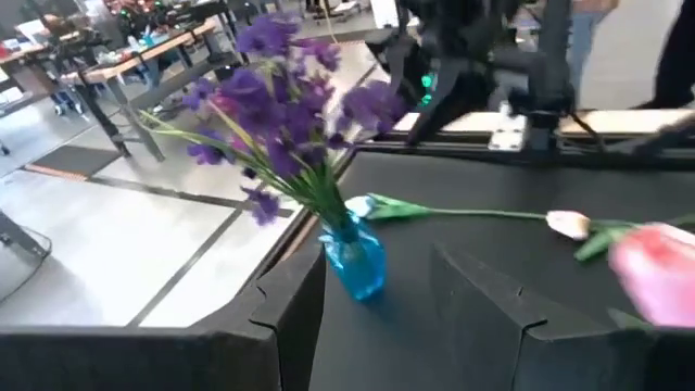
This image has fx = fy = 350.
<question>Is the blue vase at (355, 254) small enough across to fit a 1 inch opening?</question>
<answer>no</answer>
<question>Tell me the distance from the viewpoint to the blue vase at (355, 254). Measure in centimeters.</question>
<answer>43.4</answer>
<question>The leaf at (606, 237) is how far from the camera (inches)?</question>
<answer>18.2</answer>
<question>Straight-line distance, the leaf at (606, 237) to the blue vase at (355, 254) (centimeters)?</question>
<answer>33.6</answer>
